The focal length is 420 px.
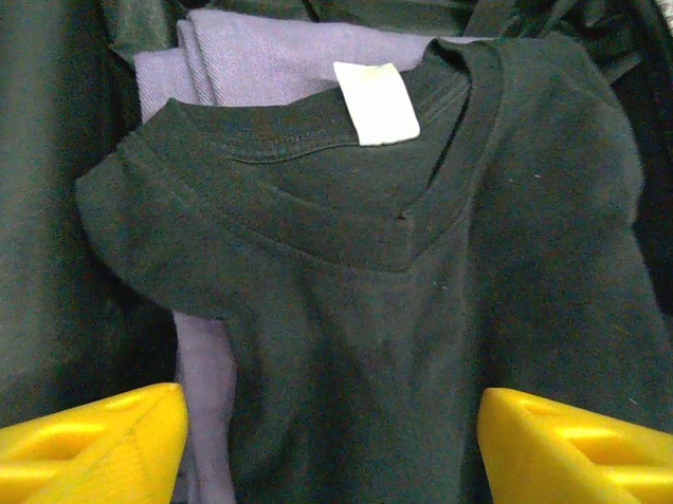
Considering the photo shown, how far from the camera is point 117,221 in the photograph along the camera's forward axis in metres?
0.132

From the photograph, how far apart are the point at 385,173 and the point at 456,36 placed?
0.473 feet

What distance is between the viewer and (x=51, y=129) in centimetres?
12.7

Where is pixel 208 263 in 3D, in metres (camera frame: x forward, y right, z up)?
(0.142, -0.044, -0.004)

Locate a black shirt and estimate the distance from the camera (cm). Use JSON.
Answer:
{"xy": [420, 316], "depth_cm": 16.9}

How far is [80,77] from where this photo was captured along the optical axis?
146 millimetres

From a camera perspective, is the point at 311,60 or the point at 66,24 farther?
the point at 311,60

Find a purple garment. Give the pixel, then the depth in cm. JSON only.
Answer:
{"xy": [262, 63], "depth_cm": 19.7}

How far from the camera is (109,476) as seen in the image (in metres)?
0.063

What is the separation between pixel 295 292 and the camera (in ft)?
0.508

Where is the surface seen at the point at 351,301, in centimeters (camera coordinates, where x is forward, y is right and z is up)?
(15.5, 0.6, -1.8)

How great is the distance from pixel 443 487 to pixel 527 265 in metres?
0.101

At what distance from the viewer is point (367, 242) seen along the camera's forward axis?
0.519ft

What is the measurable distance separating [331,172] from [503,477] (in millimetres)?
124

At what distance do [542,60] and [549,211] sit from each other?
0.084 metres

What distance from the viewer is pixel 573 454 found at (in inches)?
2.49

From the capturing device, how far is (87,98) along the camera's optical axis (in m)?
0.147

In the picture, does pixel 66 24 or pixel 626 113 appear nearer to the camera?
pixel 66 24
